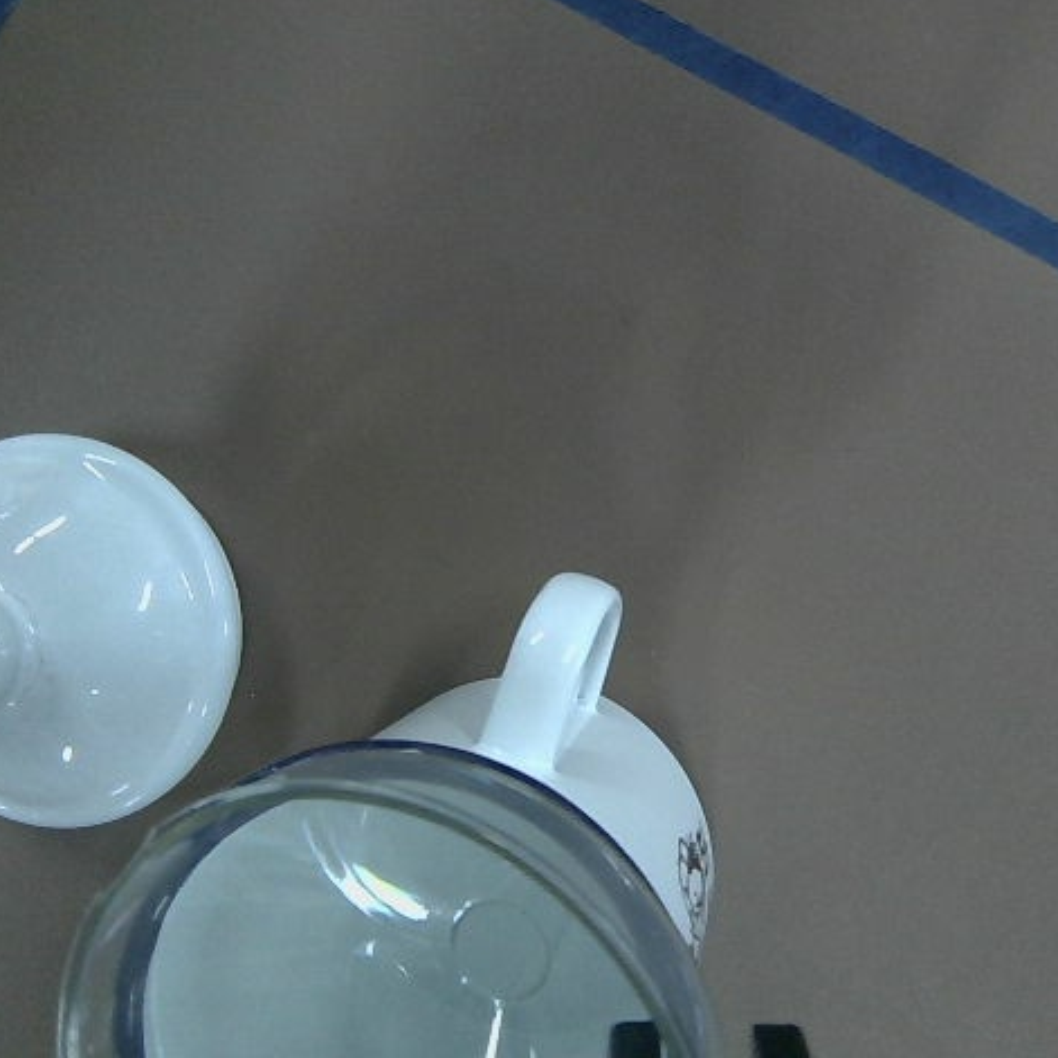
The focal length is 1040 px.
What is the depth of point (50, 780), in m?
0.277
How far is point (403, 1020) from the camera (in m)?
0.208
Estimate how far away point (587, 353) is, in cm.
26.5
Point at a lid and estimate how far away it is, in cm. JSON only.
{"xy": [77, 603], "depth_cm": 27.1}
